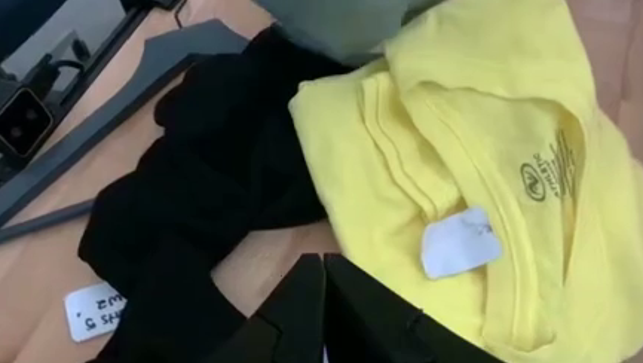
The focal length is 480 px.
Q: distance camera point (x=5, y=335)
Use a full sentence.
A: Along the camera's viewing axis, point (x=5, y=335) is 29.2 cm out.
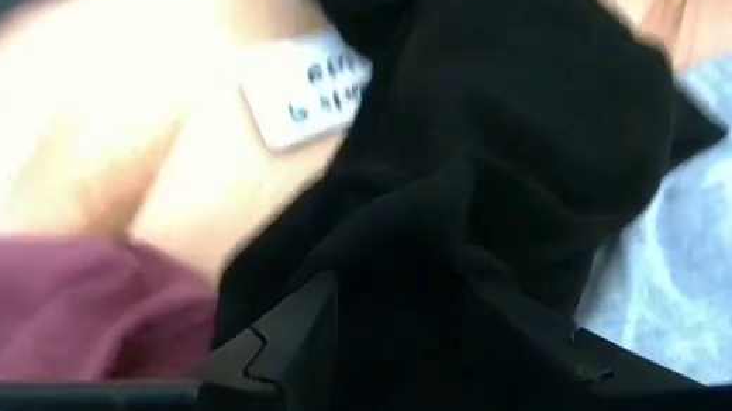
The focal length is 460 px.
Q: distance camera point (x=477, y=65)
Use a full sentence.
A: Along the camera's viewing axis, point (x=477, y=65) is 11.4 cm out.
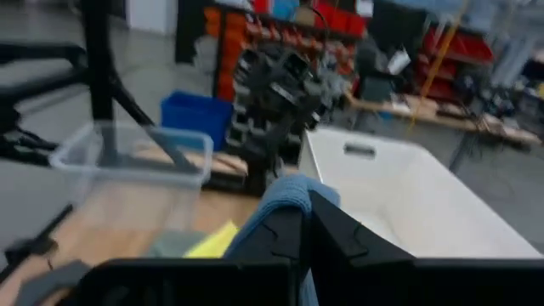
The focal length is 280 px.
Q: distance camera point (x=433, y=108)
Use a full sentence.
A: Along the camera's viewing axis, point (x=433, y=108) is 248.8 cm out.
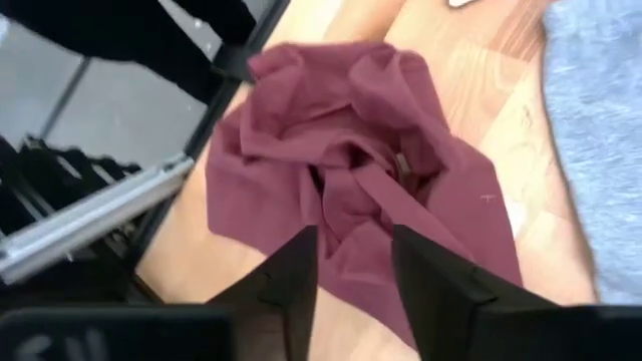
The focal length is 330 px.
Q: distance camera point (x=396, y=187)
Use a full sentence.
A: Along the camera's viewing axis, point (x=396, y=187) is 17.0 cm out.
